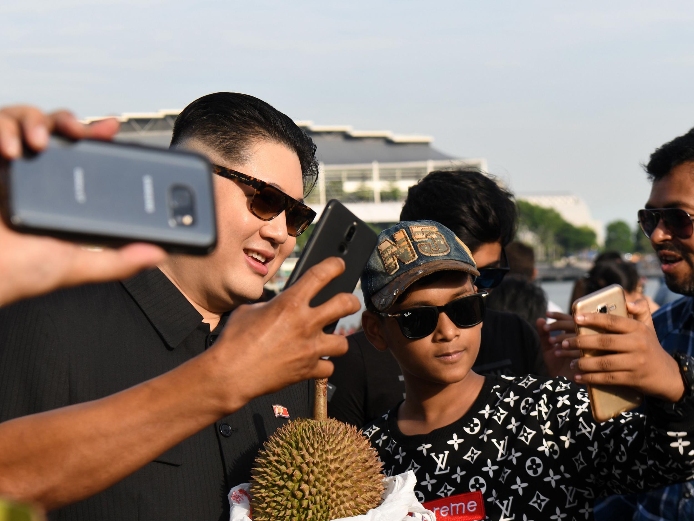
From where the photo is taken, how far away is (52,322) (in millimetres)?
2037

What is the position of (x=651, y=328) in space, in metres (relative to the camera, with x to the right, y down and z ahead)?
(0.96, 0.22, 2.03)

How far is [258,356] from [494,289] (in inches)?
170

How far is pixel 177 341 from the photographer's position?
7.35 feet

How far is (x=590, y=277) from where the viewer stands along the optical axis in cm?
703

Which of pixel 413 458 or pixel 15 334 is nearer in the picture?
pixel 15 334

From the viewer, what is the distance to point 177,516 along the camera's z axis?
77.8 inches

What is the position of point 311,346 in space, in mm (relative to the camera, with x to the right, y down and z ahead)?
(-76, 183, 1367)

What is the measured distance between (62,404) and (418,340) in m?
1.35

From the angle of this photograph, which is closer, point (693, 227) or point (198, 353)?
point (198, 353)

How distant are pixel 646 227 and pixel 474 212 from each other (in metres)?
1.16

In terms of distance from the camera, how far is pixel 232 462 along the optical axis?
213 centimetres

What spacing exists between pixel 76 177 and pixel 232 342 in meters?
0.44

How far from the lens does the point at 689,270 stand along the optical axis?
385cm

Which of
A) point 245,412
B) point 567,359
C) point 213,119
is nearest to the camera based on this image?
point 245,412

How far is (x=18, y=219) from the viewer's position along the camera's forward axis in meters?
1.06

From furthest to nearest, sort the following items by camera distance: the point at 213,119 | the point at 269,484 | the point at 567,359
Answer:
the point at 567,359
the point at 213,119
the point at 269,484

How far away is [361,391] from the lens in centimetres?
338

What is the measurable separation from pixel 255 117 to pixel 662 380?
1817mm

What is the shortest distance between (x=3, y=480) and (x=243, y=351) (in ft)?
2.10

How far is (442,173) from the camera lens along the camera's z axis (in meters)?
4.27

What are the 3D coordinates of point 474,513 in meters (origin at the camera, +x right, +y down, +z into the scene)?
(0.47, 0.93, 2.35)

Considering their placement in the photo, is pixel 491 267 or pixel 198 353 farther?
pixel 491 267
